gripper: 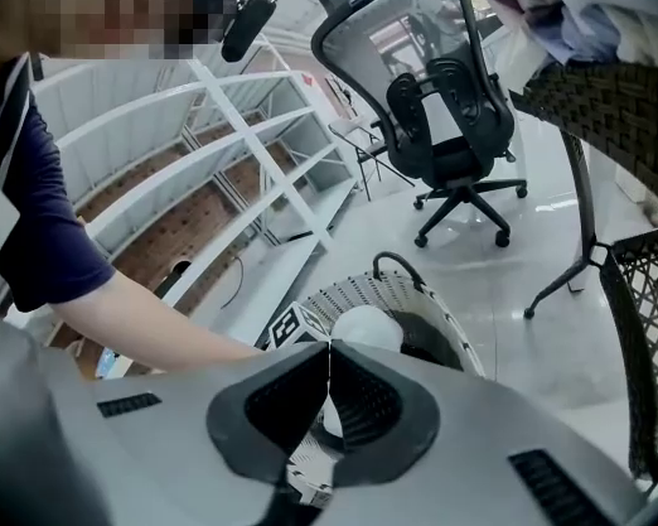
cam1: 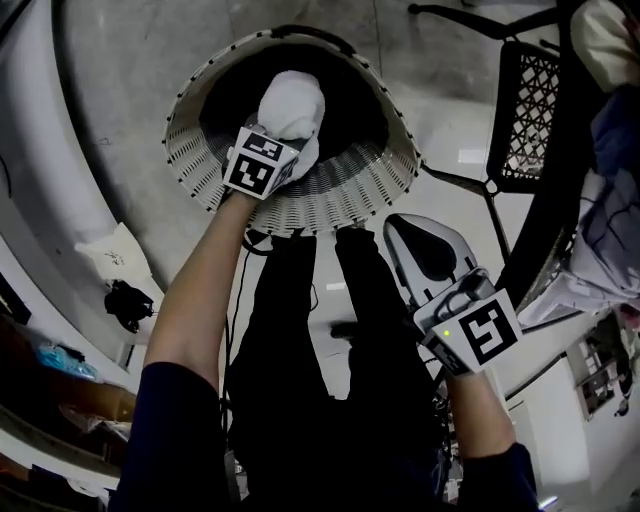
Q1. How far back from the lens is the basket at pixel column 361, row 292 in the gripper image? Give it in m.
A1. Approx. 0.43 m.

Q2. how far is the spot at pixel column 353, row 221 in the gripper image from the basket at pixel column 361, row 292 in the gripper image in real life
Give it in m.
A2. Approx. 1.19 m.

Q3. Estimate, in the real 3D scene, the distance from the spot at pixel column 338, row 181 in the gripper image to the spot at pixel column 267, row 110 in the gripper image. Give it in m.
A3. Approx. 1.14 m.

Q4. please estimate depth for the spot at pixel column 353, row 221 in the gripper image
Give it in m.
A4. Approx. 1.54 m.

